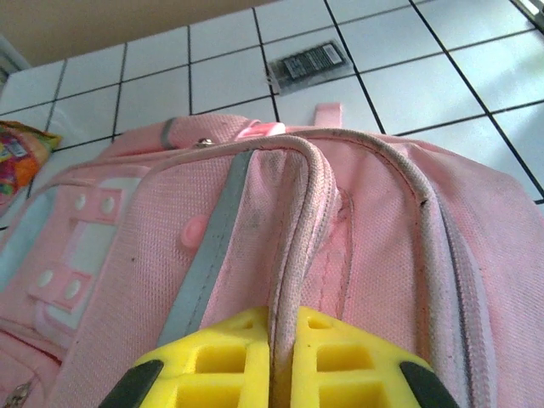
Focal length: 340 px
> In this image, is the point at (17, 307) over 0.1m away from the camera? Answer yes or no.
yes
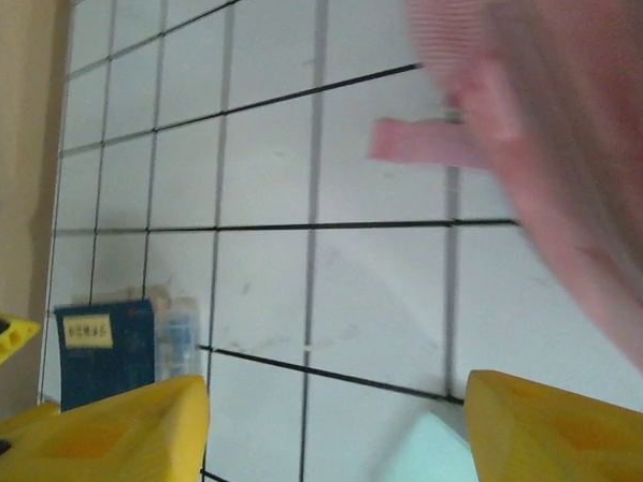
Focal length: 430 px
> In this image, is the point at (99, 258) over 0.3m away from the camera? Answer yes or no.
yes
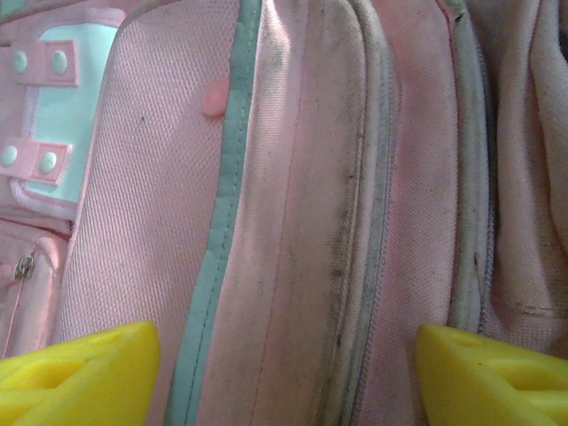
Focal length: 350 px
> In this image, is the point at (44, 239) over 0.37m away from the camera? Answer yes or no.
no
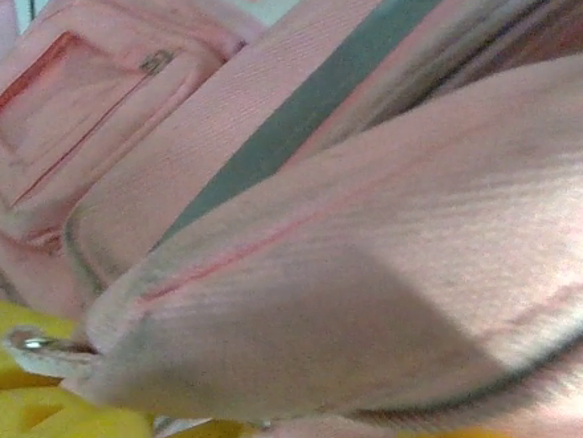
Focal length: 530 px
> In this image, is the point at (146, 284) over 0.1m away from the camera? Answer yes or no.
no
